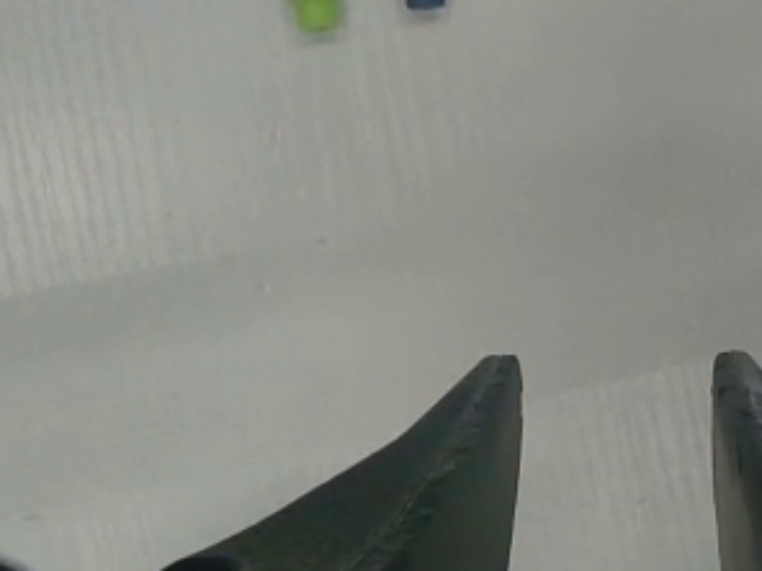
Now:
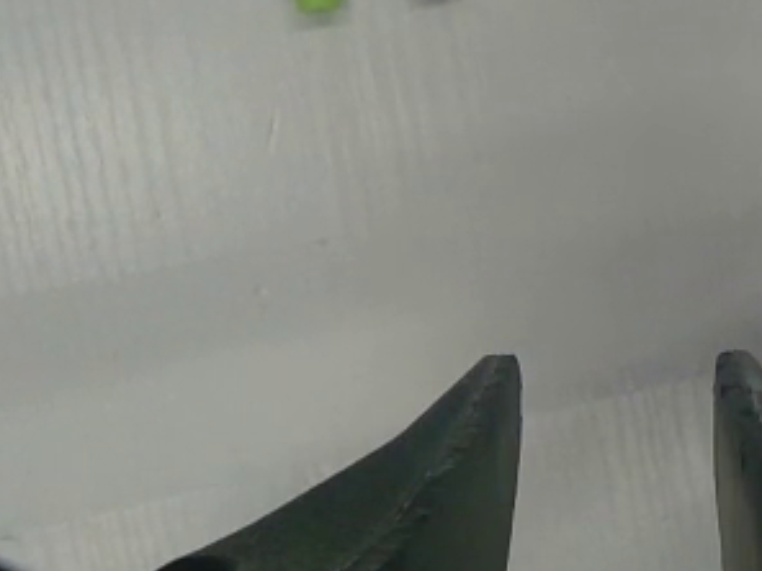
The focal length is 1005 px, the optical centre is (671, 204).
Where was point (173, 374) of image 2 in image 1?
[184, 364]
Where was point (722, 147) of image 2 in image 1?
[690, 153]
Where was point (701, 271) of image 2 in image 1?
[672, 267]
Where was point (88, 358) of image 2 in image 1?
[106, 350]
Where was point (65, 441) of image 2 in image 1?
[84, 427]
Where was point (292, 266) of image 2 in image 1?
[294, 263]
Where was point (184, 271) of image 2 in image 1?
[194, 268]
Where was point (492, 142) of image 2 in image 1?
[478, 149]
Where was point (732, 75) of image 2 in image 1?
[699, 87]
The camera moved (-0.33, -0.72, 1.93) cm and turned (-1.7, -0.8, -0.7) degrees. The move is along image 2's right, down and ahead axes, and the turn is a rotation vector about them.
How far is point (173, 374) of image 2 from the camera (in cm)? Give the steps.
Same point in image 1: (184, 364)
Lens distortion: small
Without the rotation = (184, 364) rotated by (1.7, 0.8, 0.7) degrees = (201, 327)
Parallax in y = 327 − 374 = -47 px
Pixels from centre = 327 − 204 = 123 px
Depth = (focal length × move down − pixels from centre × move ahead) ÷ parallax = (1005 × (-0.72) − 123 × 1.93) ÷ (-47) = (-723.6 − 237.39) ÷ (-47) = -960.99 ÷ (-47) = 20.4 cm
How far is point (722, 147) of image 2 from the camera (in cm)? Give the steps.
Same point in image 1: (690, 153)
Lens distortion: small
Without the rotation = (690, 153) rotated by (1.7, 0.8, 0.7) degrees = (705, 123)
Parallax in y = 123 − 147 = -24 px
Pixels from centre = 123 − 204 = -81 px
Depth = (focal length × move down − pixels from centre × move ahead) ÷ parallax = (1005 × (-0.72) − (-81) × 1.93) ÷ (-24) = (-723.6 − (-156.33)) ÷ (-24) = -567.27 ÷ (-24) = 23.6 cm
